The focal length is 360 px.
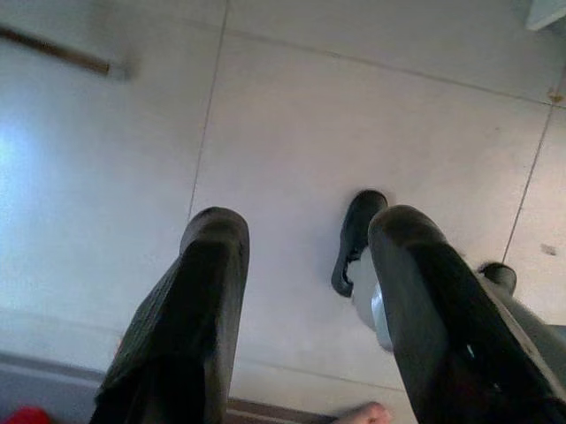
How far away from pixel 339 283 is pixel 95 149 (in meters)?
0.494

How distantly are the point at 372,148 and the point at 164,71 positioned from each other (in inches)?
15.08

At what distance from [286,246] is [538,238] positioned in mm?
461

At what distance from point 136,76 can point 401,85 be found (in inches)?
17.83

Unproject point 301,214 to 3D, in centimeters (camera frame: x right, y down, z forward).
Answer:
(2.6, 0.5, 64.6)

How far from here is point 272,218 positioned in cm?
64.8

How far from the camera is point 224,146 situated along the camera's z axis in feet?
2.073

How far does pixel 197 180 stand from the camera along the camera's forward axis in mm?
641

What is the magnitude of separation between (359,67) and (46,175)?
58.4cm

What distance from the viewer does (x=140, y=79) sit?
2.013ft

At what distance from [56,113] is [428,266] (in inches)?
28.38

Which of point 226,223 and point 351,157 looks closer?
point 226,223

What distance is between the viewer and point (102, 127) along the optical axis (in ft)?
2.053

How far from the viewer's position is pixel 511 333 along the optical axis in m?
0.061

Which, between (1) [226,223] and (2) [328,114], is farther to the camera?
(2) [328,114]

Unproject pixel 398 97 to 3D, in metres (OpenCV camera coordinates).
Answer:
(0.192, -0.196, 0.617)

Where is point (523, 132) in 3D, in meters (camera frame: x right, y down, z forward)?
(0.415, -0.140, 0.627)

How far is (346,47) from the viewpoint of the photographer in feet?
1.990

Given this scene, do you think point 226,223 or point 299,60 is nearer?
point 226,223

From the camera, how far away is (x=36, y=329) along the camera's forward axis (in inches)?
27.12

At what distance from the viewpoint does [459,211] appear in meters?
0.644
